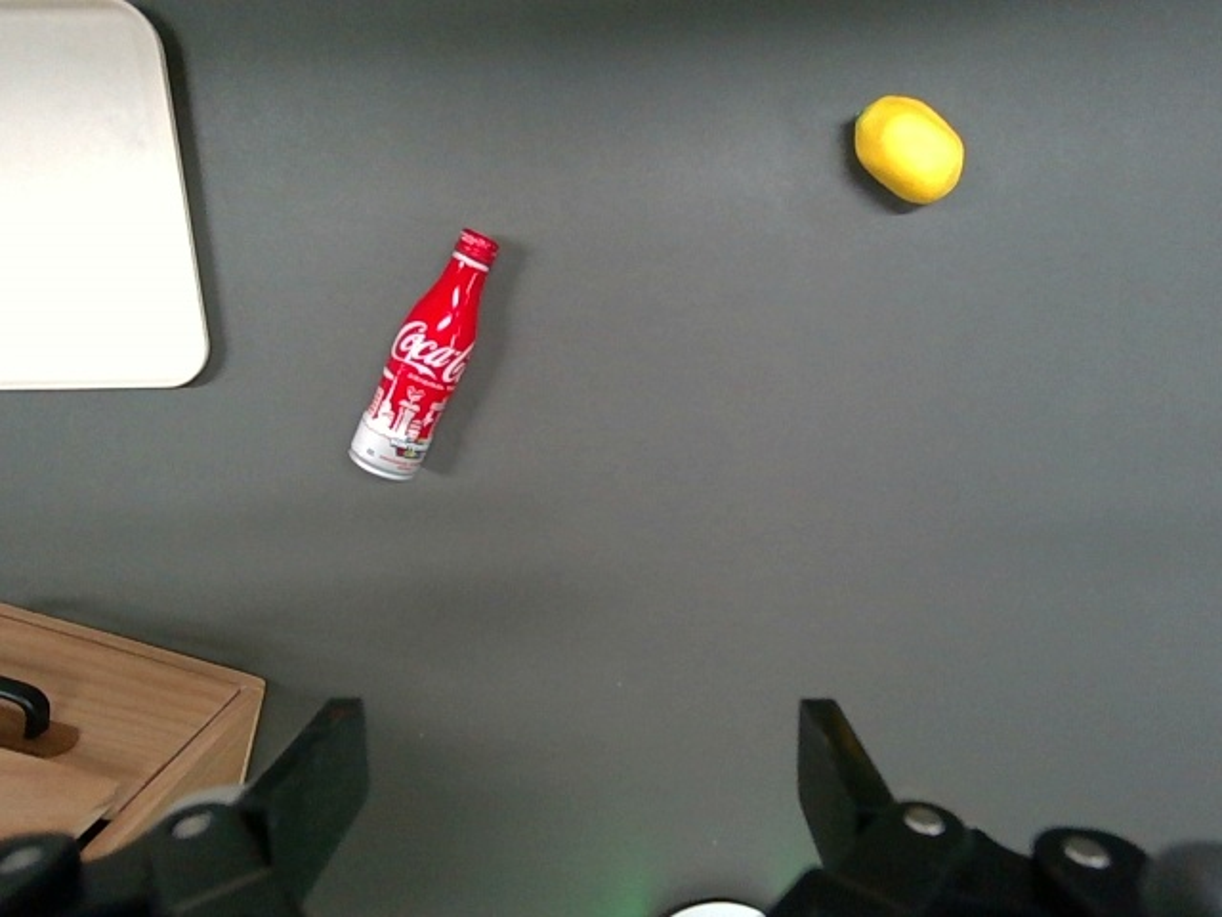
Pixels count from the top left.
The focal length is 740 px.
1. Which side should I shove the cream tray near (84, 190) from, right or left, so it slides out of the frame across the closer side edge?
right
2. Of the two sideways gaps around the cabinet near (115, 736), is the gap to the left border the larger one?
no
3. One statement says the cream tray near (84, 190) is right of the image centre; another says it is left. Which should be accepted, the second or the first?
the second
